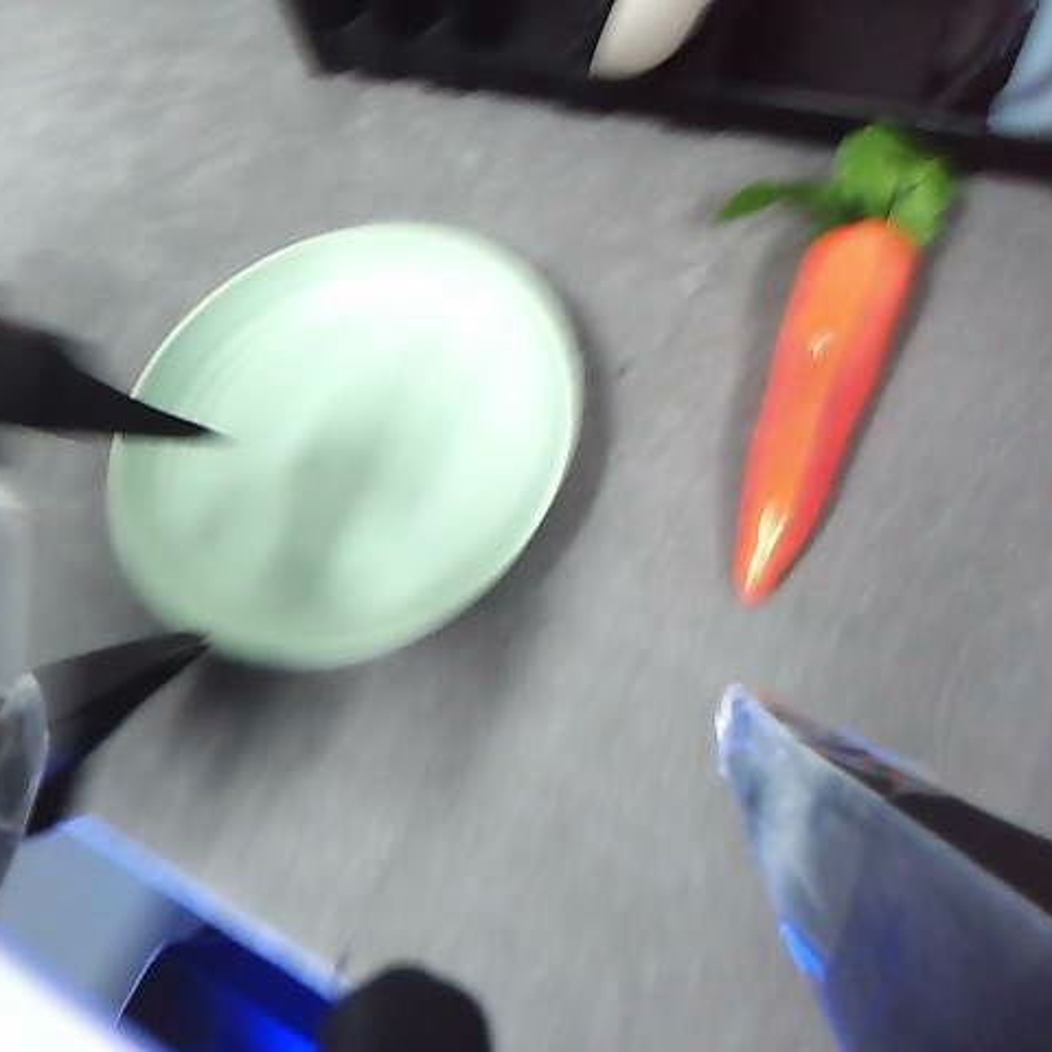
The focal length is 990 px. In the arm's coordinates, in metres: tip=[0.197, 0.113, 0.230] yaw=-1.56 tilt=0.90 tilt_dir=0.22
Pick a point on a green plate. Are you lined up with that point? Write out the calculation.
Green plate: pixel (384, 371)
Where the gripper would land if lowered vertically: (555, 922)
Gap right in the picture ≈ -0.057 m
Gap up in the picture ≈ 0.227 m
Picture right, in the arm's axes = (cos(yaw), sin(yaw)) = (cos(-1.56), sin(-1.56)) = (0.011, -1.000)
Picture up, in the arm's axes = (-sin(yaw), cos(yaw)) = (1.000, 0.011)
Move = gap right · picture right + gap up · picture up = -0.057 · (0.011, -1.000) + 0.227 · (1.000, 0.011) = (0.226, 0.059) m
Target = tip + move = (0.197, 0.113) + (0.226, 0.059) = (0.423, 0.172) m
Distance to move = √(0.226² + 0.059²) = 0.234 m
Lined up (within 0.02 m)? 0.234 ≥ 0.02, so no
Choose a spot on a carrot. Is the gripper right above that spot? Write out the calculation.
Carrot: pixel (886, 196)
Where the gripper would land if lowered vertically: (555, 922)
Gap right in the picture ≈ 0.147 m
Gap up in the picture ≈ 0.246 m
Picture right, in the arm's axes = (cos(yaw), sin(yaw)) = (cos(-1.56), sin(-1.56)) = (0.011, -1.000)
Picture up, in the arm's axes = (-sin(yaw), cos(yaw)) = (1.000, 0.011)
Move = gap right · picture right + gap up · picture up = 0.147 · (0.011, -1.000) + 0.246 · (1.000, 0.011) = (0.248, -0.144) m
Target = tip + move = (0.197, 0.113) + (0.248, -0.144) = (0.445, -0.031) m
Distance to move = √(0.248² + (-0.144)²) = 0.287 m
Lined up (within 0.02 m)? 0.287 ≥ 0.02, so no
